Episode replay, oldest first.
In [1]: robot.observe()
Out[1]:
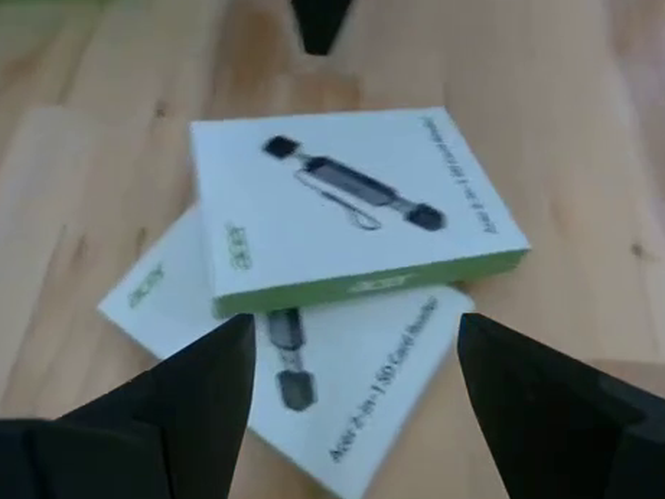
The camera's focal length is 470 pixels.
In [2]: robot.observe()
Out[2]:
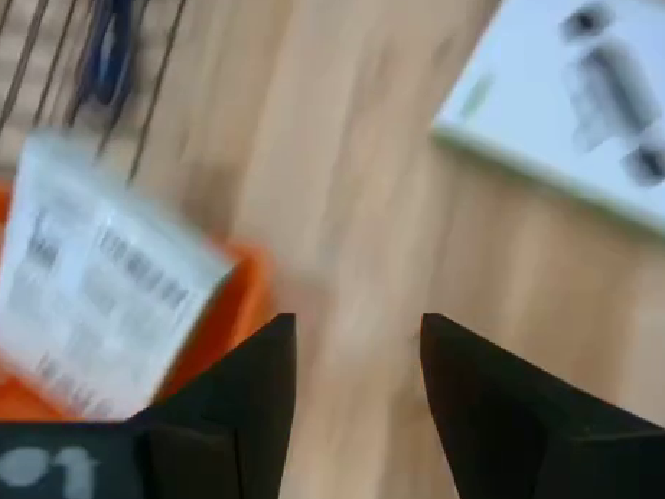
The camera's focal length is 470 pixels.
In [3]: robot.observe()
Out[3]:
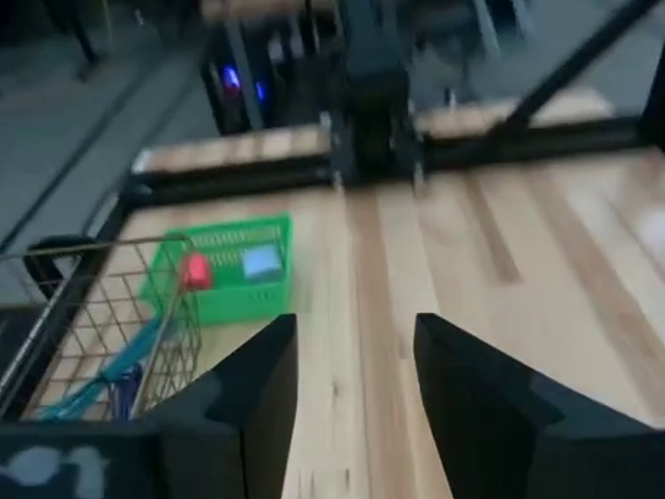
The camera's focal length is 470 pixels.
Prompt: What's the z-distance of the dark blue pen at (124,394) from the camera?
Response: 40.3 cm.

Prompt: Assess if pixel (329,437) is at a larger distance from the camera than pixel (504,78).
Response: No.

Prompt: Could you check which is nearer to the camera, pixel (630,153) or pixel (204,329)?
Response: Pixel (204,329).

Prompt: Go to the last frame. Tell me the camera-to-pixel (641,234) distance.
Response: 50.5 cm.

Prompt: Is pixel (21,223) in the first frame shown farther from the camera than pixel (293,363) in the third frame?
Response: Yes.

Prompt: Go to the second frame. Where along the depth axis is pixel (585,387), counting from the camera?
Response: 18.1 cm.

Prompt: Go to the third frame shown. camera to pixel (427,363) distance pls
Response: 9.6 cm.

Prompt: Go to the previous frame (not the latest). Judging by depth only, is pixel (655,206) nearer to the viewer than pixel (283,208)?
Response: Yes.

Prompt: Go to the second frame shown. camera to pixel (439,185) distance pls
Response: 20.7 cm.

